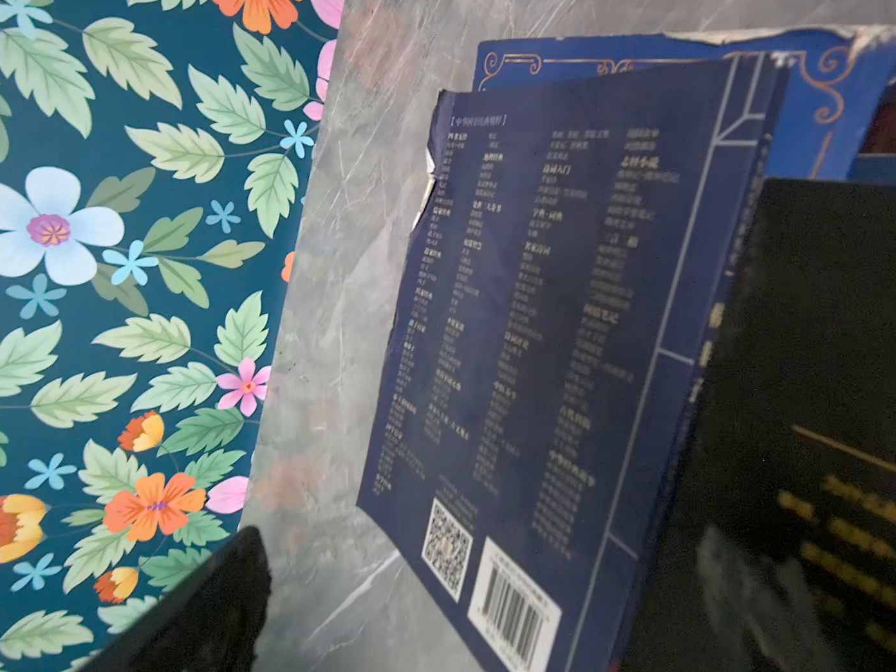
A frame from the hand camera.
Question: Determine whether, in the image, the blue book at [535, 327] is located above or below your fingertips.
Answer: above

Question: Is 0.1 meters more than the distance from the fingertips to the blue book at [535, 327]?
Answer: yes

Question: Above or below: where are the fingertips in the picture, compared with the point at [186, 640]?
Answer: above

